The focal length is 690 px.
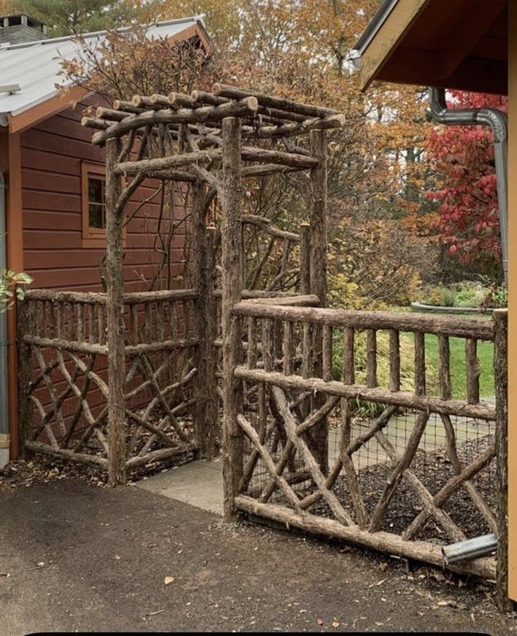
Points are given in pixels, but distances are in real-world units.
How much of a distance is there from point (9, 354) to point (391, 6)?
4.66m

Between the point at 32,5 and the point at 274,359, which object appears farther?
the point at 32,5

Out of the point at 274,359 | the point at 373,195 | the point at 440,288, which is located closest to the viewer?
the point at 274,359

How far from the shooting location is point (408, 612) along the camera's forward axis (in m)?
3.56

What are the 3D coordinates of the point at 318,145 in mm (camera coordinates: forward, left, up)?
(5461, -474, 1369)

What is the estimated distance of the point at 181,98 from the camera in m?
4.82

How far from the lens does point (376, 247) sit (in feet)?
32.4

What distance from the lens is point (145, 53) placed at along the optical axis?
24.3 ft

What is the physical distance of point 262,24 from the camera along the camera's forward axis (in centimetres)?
1527

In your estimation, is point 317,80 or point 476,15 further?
point 317,80

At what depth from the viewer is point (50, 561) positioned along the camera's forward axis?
4.37 meters

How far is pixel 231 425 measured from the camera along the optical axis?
4898 millimetres

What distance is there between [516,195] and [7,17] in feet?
30.3

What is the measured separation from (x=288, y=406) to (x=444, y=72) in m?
2.40

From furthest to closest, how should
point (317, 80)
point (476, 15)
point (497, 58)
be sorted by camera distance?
point (317, 80)
point (497, 58)
point (476, 15)

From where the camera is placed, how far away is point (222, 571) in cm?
414

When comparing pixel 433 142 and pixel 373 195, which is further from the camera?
pixel 373 195

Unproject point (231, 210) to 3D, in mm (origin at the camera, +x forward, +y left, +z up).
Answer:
(4848, 193, 760)

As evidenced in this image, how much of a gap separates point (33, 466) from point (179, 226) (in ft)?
11.8

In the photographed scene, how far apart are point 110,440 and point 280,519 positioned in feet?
6.23

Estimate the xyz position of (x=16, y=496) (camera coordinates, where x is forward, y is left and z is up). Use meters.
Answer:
(5.59, 1.96, -1.45)

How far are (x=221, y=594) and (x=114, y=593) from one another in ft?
2.01

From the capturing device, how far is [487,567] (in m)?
3.57
